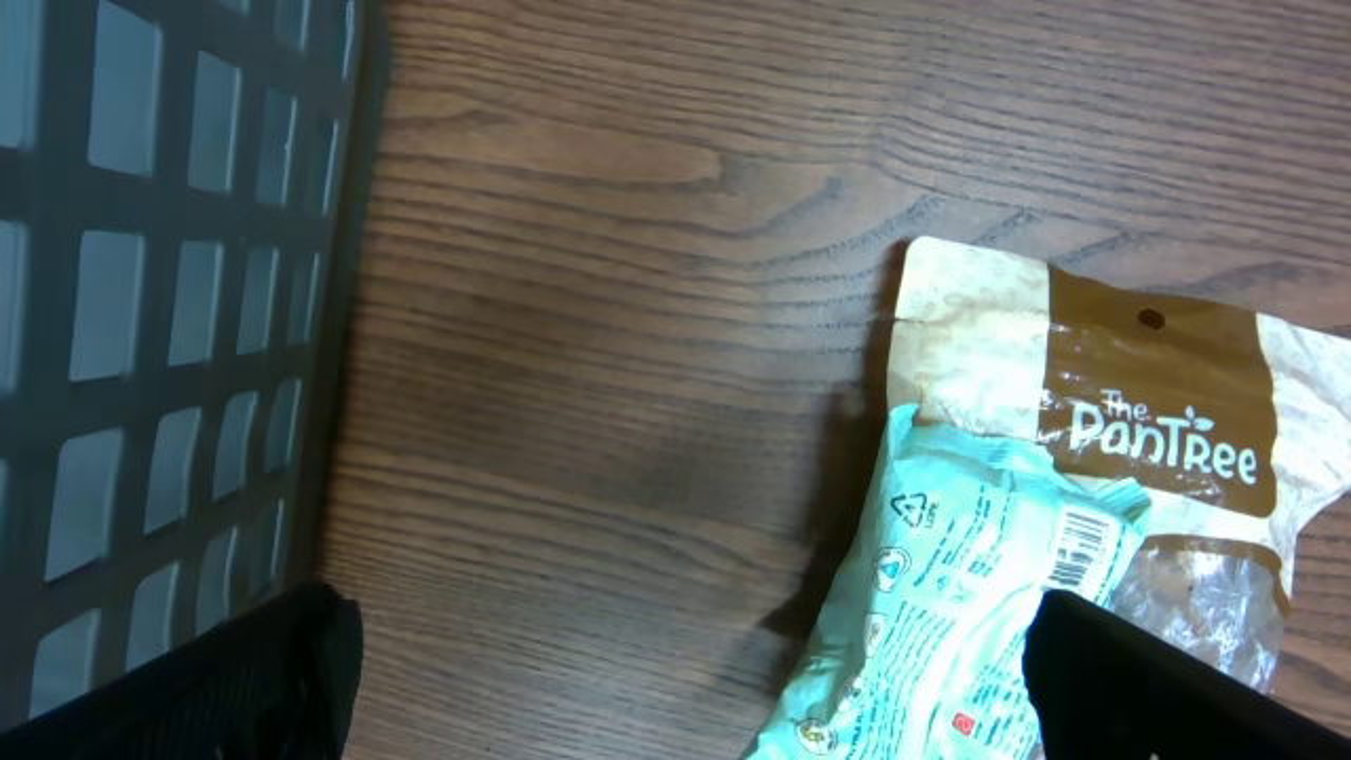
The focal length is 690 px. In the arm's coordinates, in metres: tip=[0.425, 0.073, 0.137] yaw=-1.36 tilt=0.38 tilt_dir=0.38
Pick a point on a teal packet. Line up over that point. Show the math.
Teal packet: at (982, 530)
Going straight down, the gripper lands at: (703, 445)
Error right in the image ≈ 0.075 m
Error up in the image ≈ -0.012 m
Image right, in the arm's axes = (cos(yaw), sin(yaw)) = (cos(-1.36), sin(-1.36)) = (0.209, -0.978)
Image up, in the arm's axes = (-sin(yaw), cos(yaw)) = (0.978, 0.209)
Move = error right × image right + error up × image up = 0.075 × (0.209, -0.978) + (-0.012) × (0.978, 0.209) = (0.004, -0.076) m
Target = tip + move = (0.425, 0.073) + (0.004, -0.076) = (0.429, -0.003) m
Length of the move = √(0.004² + (-0.076)²) = 0.076 m
Lined up to begin with (within 0.02 m)? 0.076 ≥ 0.02, so no
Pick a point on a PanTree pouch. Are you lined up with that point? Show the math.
PanTree pouch: at (1174, 391)
Going straight down, the gripper lands at: (703, 445)
Error right in the image ≈ 0.136 m
Error up in the image ≈ 0.024 m
Image right, in the arm's axes = (cos(yaw), sin(yaw)) = (cos(-1.36), sin(-1.36)) = (0.209, -0.978)
Image up, in the arm's axes = (-sin(yaw), cos(yaw)) = (0.978, 0.209)
Move = error right × image right + error up × image up = 0.136 × (0.209, -0.978) + 0.024 × (0.978, 0.209) = (0.052, -0.128) m
Target = tip + move = (0.425, 0.073) + (0.052, -0.128) = (0.477, -0.055) m
Length of the move = √(0.052² + (-0.128)²) = 0.138 m
Lined up (within 0.02 m)? 0.138 ≥ 0.02, so no
